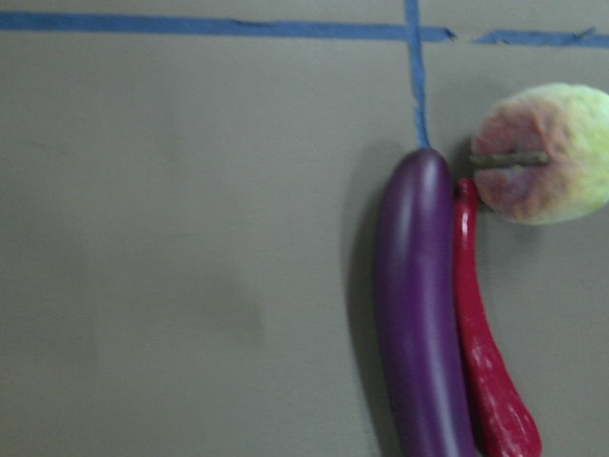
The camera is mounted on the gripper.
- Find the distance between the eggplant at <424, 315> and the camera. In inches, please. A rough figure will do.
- ~9 inches
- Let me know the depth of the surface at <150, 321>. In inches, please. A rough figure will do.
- ~9 inches
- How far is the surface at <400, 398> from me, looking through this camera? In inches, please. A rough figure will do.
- ~9 inches
